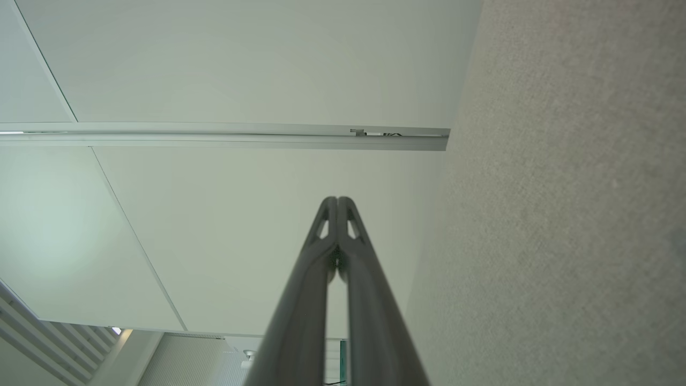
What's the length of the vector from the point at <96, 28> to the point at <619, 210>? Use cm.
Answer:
97.8cm
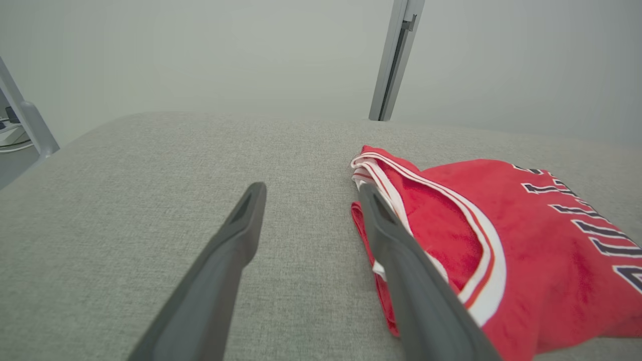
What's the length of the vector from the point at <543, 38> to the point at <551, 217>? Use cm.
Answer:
65.7cm
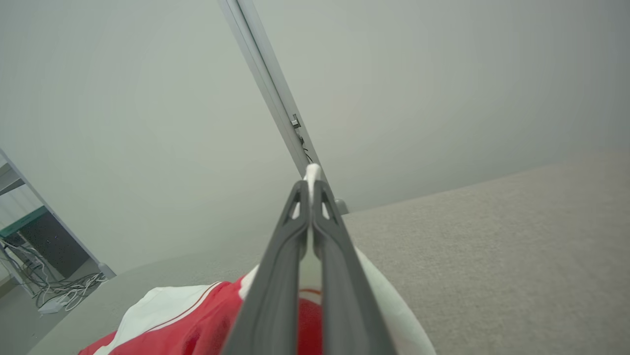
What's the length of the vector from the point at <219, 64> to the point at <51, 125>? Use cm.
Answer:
63.3cm
